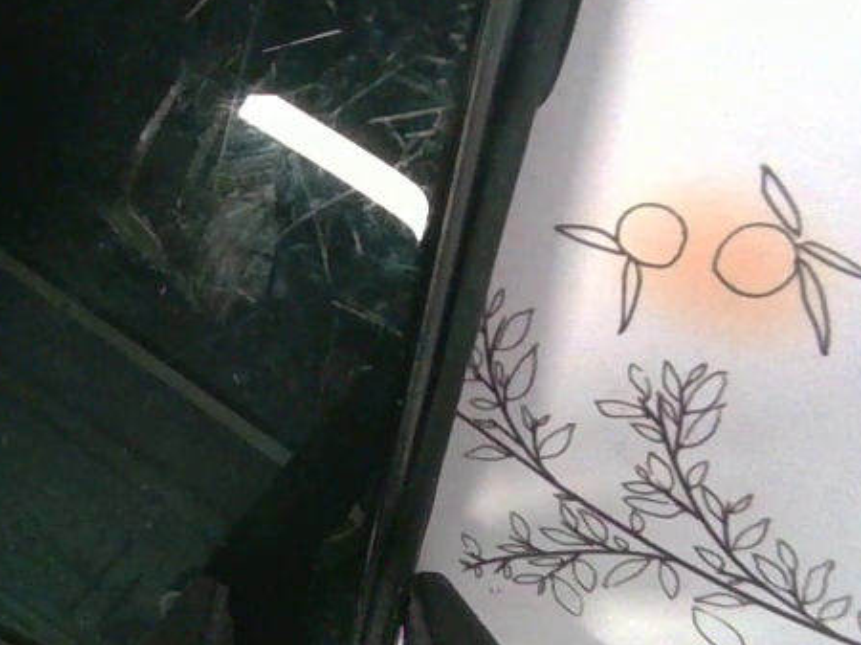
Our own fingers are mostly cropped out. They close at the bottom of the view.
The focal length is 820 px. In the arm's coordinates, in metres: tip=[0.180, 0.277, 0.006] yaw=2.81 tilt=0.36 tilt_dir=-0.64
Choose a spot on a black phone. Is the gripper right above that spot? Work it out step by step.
Black phone: at (192, 87)
Where the gripper would land: (334, 612)
Error right in the image ~ -0.012 m
Error up in the image ~ 0.059 m
Image right, in the arm's axes = (cos(yaw), sin(yaw)) = (cos(2.81), sin(2.81)) = (-0.946, 0.326)
Image up, in the arm's axes = (-sin(yaw), cos(yaw)) = (-0.326, -0.946)
Move = error right * image right + error up * image up = -0.012 * (-0.946, 0.326) + 0.059 * (-0.326, -0.946) = (-0.008, -0.060) m
New position = tip + move = (0.180, 0.277) + (-0.008, -0.060) = (0.172, 0.217) m
Distance to move = sqrt((-0.008)**2 + (-0.060)**2) = 0.061 m
Lined up (within 0.02 m)? 0.061 >= 0.02, so no
